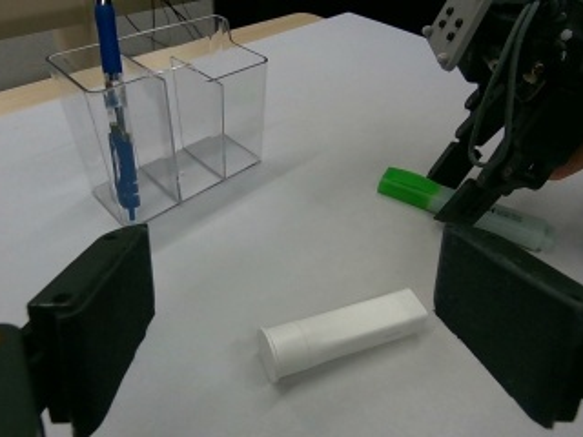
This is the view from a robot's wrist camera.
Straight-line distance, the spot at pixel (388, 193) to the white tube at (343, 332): 144 millimeters.
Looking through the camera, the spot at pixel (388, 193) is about 313 millimeters away.
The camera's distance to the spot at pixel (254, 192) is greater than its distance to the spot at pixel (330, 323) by 103 millimeters.
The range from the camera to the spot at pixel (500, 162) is 239 millimeters.
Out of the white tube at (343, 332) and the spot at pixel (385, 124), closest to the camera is the white tube at (343, 332).
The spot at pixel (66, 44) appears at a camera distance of 1778 millimeters.
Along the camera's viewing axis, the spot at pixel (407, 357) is 217 millimeters out.
